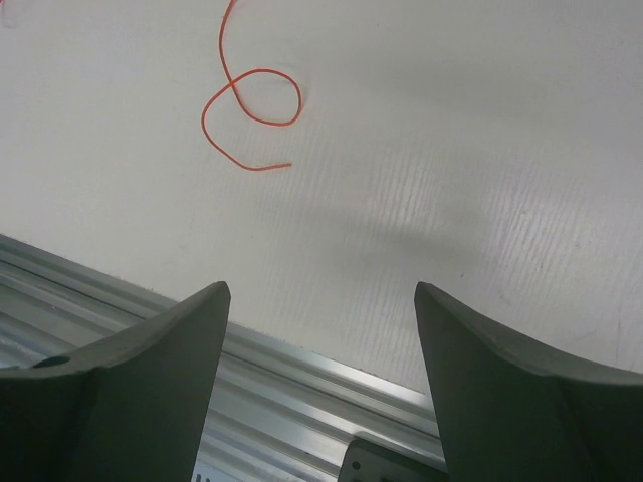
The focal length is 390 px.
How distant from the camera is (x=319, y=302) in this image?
29.0 centimetres

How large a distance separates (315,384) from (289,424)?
0.137 feet

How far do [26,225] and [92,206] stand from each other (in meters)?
0.085

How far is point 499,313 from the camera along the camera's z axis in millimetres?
253

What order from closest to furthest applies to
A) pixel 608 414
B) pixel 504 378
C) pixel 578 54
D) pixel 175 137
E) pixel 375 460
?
pixel 608 414 → pixel 504 378 → pixel 578 54 → pixel 375 460 → pixel 175 137

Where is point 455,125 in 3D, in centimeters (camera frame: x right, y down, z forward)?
(8.5, -7.8, 25.0)

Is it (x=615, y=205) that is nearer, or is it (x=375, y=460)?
(x=615, y=205)

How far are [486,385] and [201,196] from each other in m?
0.271

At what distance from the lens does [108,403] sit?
67 millimetres

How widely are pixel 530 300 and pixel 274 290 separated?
0.177m

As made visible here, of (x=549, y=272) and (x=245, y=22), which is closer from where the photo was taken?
(x=549, y=272)

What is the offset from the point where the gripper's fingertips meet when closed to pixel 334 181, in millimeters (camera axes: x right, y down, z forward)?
(9, -64, 128)

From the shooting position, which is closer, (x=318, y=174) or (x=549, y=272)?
(x=549, y=272)

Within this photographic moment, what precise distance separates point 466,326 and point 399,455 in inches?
8.83

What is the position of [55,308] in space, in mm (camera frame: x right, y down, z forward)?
(-253, 59, 368)

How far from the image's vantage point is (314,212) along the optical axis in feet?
0.931

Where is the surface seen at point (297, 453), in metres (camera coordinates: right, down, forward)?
(-0.020, 0.163, 0.307)

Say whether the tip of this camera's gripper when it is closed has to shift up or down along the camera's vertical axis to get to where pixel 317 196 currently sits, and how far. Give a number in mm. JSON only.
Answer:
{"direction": "up", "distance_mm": 54}

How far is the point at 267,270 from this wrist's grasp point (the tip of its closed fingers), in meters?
0.156

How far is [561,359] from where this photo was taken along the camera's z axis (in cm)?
7.7

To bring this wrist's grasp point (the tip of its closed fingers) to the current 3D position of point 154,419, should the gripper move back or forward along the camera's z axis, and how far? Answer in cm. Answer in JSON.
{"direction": "back", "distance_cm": 6.5}

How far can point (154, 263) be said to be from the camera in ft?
1.087

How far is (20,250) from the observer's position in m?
0.376

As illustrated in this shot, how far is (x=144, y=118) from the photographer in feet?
1.049

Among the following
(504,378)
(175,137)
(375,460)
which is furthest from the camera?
(175,137)

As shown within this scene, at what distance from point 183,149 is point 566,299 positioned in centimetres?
29.3

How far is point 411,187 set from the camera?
262 millimetres
